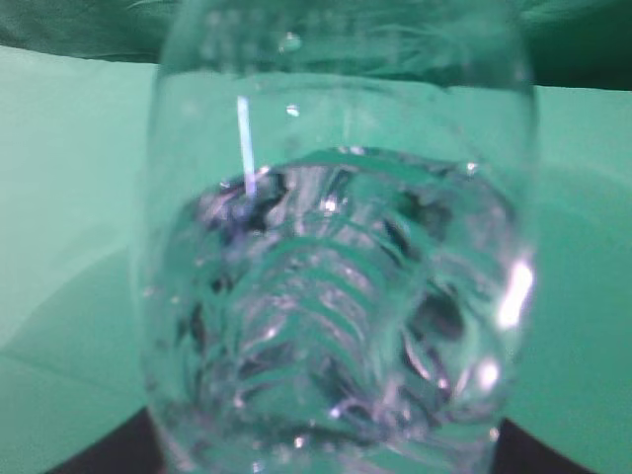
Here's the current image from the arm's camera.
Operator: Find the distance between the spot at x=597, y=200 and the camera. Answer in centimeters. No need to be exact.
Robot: The spot at x=597, y=200 sits about 26 centimeters away.
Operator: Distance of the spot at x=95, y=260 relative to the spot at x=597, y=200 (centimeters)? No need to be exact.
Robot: Somewhere around 27 centimeters.
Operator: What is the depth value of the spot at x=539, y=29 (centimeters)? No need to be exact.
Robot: The depth is 40 centimeters.
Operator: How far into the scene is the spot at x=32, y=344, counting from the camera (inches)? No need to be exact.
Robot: I'd estimate 9 inches.
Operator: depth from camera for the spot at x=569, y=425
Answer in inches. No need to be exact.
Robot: The spot at x=569, y=425 sits about 6 inches away.
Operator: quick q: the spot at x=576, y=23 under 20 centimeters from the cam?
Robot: No.
